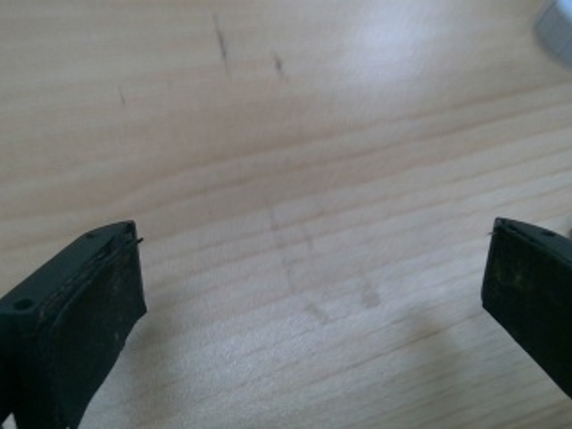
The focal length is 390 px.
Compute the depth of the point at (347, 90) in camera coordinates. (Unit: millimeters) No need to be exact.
158 mm

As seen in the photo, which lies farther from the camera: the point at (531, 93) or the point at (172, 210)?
The point at (531, 93)

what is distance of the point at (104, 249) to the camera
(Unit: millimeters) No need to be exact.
75 mm

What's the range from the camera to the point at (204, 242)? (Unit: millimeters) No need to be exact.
122 mm

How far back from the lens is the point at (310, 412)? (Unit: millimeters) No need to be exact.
100 mm

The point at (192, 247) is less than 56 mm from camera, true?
No

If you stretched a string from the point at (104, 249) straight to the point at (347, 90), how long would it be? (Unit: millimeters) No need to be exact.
118 mm

